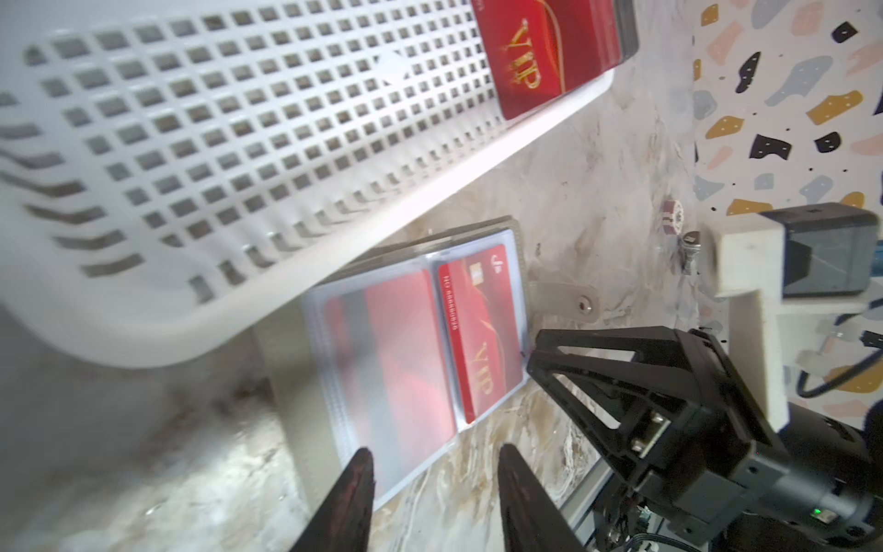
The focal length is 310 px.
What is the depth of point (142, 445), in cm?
10.1
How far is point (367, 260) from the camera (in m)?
0.15
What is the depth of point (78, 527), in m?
0.09
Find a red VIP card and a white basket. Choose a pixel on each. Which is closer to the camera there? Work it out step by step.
Red VIP card: pixel (473, 278), depth: about 18.4 cm
White basket: pixel (225, 142), depth: about 10.9 cm
Depths: 10.9 < 18.4
Closer to the camera: white basket
